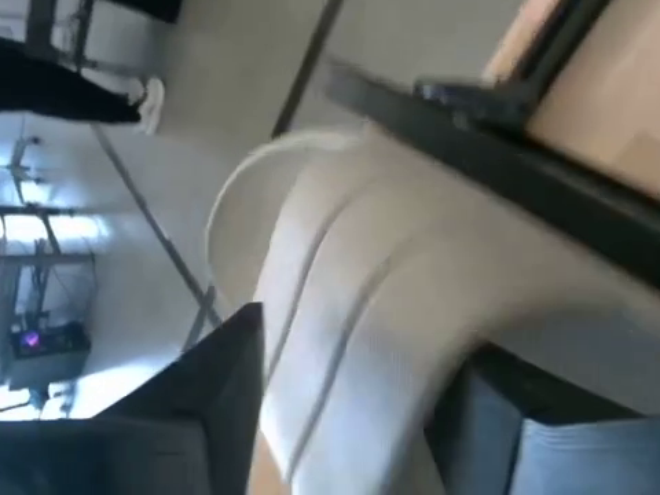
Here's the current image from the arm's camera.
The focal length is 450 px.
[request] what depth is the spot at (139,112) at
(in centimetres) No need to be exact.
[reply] About 260 centimetres.
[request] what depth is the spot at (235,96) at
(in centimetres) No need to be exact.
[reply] About 204 centimetres.
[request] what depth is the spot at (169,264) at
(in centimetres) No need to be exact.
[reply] About 254 centimetres.
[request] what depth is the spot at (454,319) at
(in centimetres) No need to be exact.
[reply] About 8 centimetres.
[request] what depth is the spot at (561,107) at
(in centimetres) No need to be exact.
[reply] About 28 centimetres.
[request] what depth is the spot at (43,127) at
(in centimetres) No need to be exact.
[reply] About 419 centimetres.
